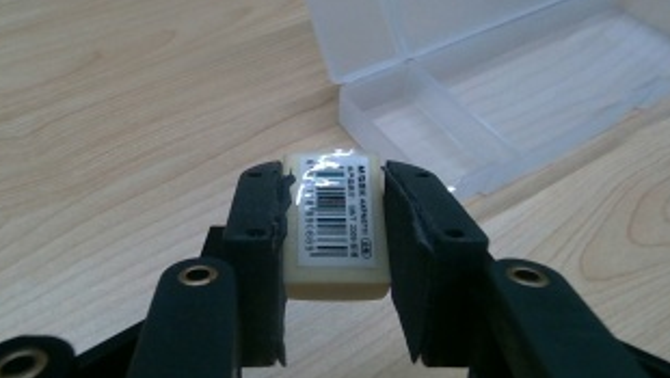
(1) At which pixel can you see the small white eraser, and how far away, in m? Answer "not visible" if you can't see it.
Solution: column 338, row 240, 0.097 m
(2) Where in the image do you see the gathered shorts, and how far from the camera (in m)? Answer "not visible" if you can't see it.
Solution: not visible
